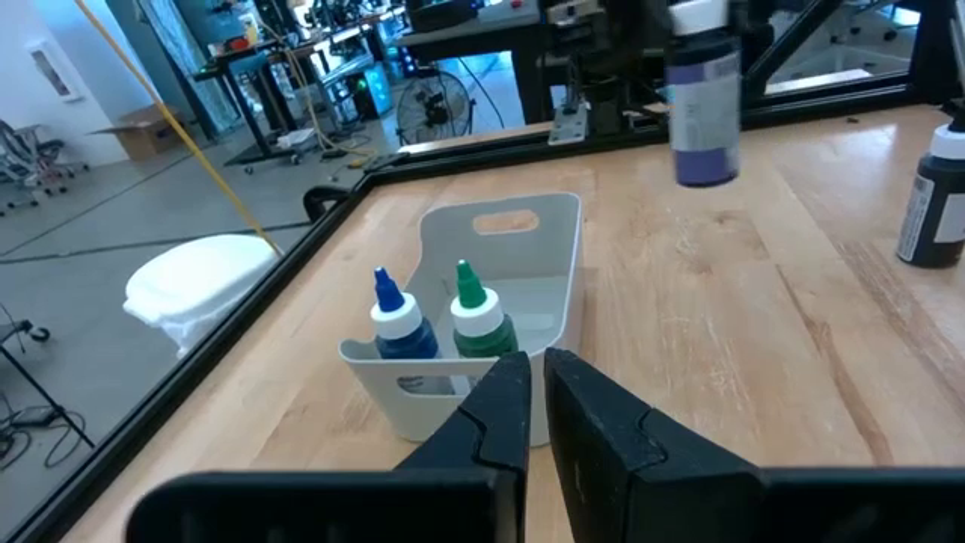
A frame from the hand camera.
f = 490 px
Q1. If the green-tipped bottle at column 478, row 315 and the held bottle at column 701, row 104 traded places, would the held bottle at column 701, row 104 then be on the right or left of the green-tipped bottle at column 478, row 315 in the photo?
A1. left

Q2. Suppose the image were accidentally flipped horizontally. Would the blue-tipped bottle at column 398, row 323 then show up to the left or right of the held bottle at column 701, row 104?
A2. right

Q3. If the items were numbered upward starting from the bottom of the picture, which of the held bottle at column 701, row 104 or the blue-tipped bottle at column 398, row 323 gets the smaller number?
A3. the blue-tipped bottle

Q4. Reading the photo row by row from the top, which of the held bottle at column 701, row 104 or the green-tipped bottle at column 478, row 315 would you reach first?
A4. the held bottle

